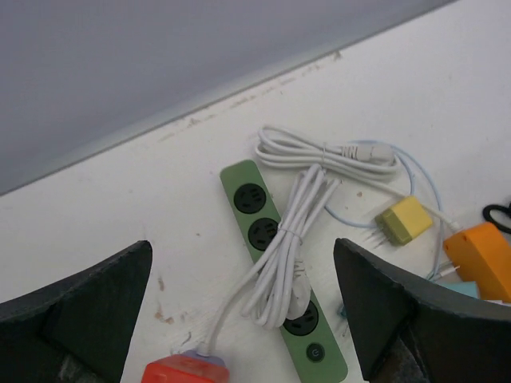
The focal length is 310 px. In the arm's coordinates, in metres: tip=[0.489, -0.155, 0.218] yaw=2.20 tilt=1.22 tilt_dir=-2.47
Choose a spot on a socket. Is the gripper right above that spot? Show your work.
Socket: at (313, 347)
Going straight down, the gripper lands at: (265, 280)
Error right in the image ≈ 0.043 m
Error up in the image ≈ -0.058 m
Image right, in the arm's axes = (cos(yaw), sin(yaw)) = (cos(2.20), sin(2.20)) = (-0.589, 0.808)
Image up, in the arm's axes = (-sin(yaw), cos(yaw)) = (-0.808, -0.589)
Move = error right × image right + error up × image up = 0.043 × (-0.589, 0.808) + (-0.058) × (-0.808, -0.589) = (0.022, 0.069) m
Target = tip + move = (0.489, -0.155) + (0.022, 0.069) = (0.511, -0.086) m
Length of the move = √(0.022² + 0.069²) = 0.072 m
Lined up (within 0.02 m)? 0.072 ≥ 0.02, so no
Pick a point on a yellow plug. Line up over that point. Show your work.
Yellow plug: at (405, 219)
Going straight down, the gripper lands at: (265, 280)
Error right in the image ≈ 0.148 m
Error up in the image ≈ 0.064 m
Image right, in the arm's axes = (cos(yaw), sin(yaw)) = (cos(2.20), sin(2.20)) = (-0.589, 0.808)
Image up, in the arm's axes = (-sin(yaw), cos(yaw)) = (-0.808, -0.589)
Move = error right × image right + error up × image up = 0.148 × (-0.589, 0.808) + 0.064 × (-0.808, -0.589) = (-0.139, 0.082) m
Target = tip + move = (0.489, -0.155) + (-0.139, 0.082) = (0.350, -0.073) m
Length of the move = √((-0.139)² + 0.082²) = 0.161 m
Already lined up (within 0.02 m)? 0.161 ≥ 0.02, so no
